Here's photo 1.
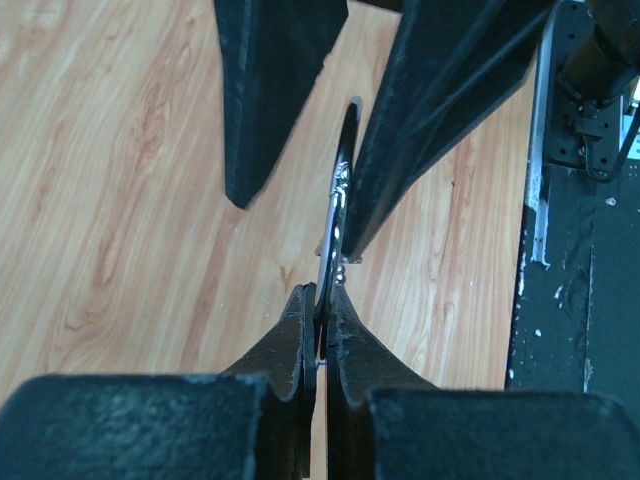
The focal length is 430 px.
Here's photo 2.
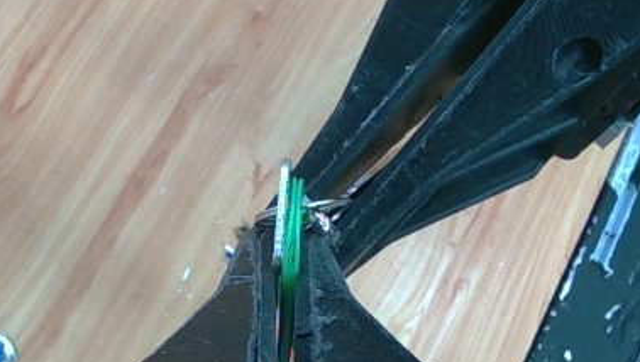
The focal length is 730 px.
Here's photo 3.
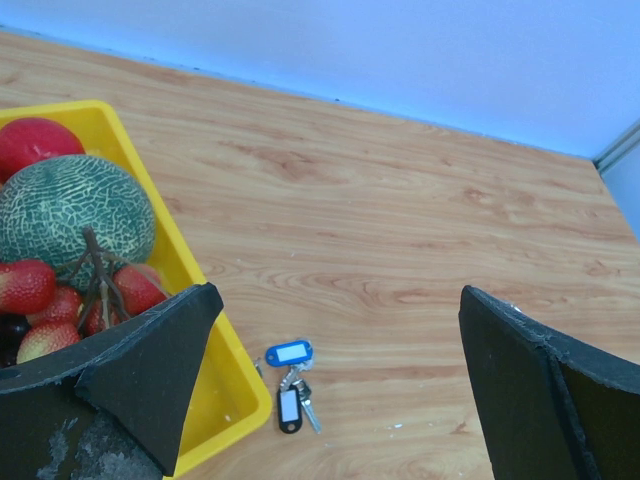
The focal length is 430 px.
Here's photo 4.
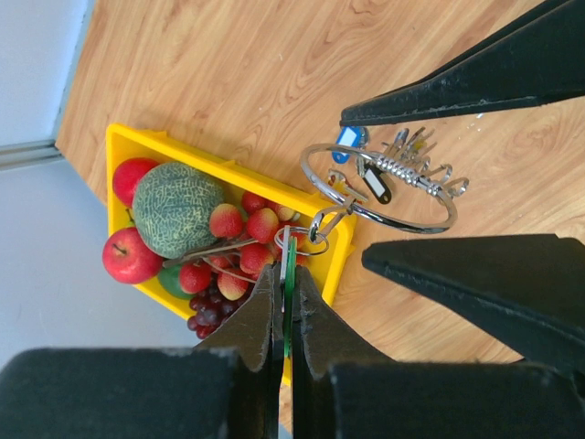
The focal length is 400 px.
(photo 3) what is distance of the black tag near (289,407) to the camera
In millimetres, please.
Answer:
401 mm from the camera.
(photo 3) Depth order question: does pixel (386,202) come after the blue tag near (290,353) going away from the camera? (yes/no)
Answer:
yes
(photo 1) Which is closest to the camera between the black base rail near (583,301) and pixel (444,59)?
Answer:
Pixel (444,59) is closer.
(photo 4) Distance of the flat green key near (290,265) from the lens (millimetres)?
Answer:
The depth is 122 mm.
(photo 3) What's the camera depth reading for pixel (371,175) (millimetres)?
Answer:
Roughly 631 mm from the viewpoint.
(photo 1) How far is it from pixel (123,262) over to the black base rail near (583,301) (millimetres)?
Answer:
I'd say 410 mm.
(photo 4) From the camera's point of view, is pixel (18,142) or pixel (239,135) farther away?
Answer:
Pixel (18,142), by depth.
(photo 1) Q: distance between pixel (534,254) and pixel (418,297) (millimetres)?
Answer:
They're about 117 mm apart.
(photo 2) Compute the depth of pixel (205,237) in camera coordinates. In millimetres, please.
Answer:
Roughly 452 mm.
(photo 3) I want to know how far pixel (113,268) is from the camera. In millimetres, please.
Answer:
343 mm.
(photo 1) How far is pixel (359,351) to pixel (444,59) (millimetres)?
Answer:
Roughly 62 mm.
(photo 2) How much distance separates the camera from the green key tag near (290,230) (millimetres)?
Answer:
It's roughly 123 mm from the lens.
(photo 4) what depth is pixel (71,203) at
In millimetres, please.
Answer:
Looks like 721 mm.
